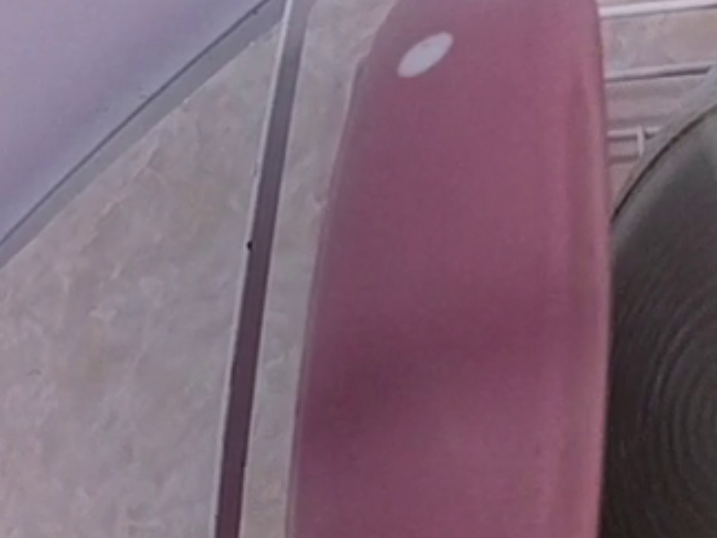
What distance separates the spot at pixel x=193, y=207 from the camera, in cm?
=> Approximately 34.8 centimetres
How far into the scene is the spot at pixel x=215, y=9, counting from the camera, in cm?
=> Approximately 39.7 centimetres
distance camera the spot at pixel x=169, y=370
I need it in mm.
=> Approximately 320 millimetres
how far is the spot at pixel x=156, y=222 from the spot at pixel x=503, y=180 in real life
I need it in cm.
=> Approximately 30.2 centimetres
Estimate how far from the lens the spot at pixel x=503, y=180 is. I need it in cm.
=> Approximately 7.2 centimetres
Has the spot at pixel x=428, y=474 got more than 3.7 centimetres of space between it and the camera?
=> Yes
